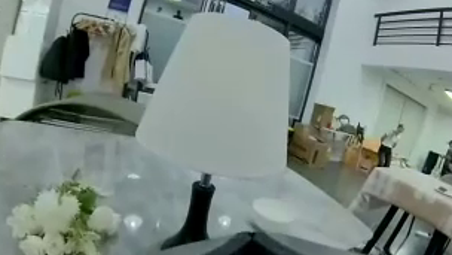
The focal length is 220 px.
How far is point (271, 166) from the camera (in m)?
0.270
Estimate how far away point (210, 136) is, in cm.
23.7
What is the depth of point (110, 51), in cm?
269.8
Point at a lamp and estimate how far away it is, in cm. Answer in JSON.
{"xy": [216, 115], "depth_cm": 24.2}
